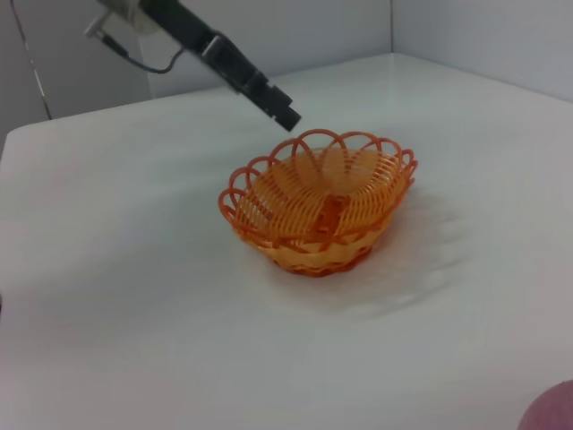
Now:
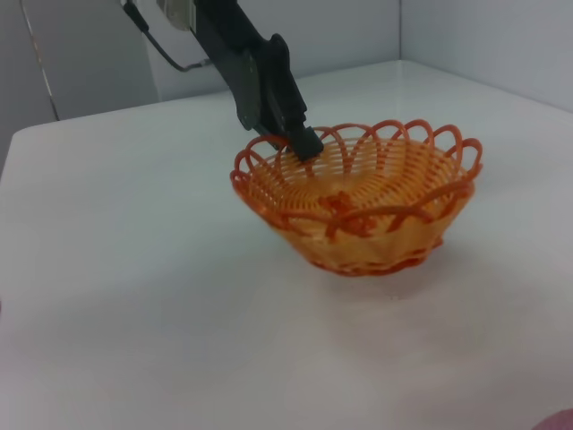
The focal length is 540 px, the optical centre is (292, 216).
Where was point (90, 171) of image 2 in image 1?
[86, 167]
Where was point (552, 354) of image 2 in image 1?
[551, 331]
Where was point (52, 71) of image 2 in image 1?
[44, 70]
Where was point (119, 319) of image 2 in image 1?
[120, 309]
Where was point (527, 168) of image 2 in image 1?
[521, 154]
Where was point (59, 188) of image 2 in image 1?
[55, 184]
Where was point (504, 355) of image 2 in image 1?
[503, 333]
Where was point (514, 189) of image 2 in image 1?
[508, 175]
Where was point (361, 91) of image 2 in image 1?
[354, 84]
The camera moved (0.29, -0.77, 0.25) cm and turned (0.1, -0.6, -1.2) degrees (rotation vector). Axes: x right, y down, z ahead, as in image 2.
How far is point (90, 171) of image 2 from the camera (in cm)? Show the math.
Same point in image 1: (86, 167)
Lens distortion: small
Corrected for the turn = (86, 167) rotated by (-0.1, 0.6, 1.2) degrees = (94, 164)
Disparity in y = 164 - 171 = -7 px, too small to triangulate
Estimated depth ≈ 56.3 cm
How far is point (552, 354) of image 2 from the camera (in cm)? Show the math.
Same point in image 1: (551, 331)
Lens distortion: small
Corrected for the turn = (551, 331) rotated by (-0.1, 0.6, 1.2) degrees = (556, 338)
Disparity in y = 338 - 354 = -16 px
Pixels from centre = 338 - 216 = 122 px
Depth = (focal length * move down - pixels from centre * move ahead) / disparity = (540 * (-0.77) - 122 * 0.25) / (-16) = (-415.8 - 30.5) / (-16) = -446.3 / (-16) = 27.9 cm
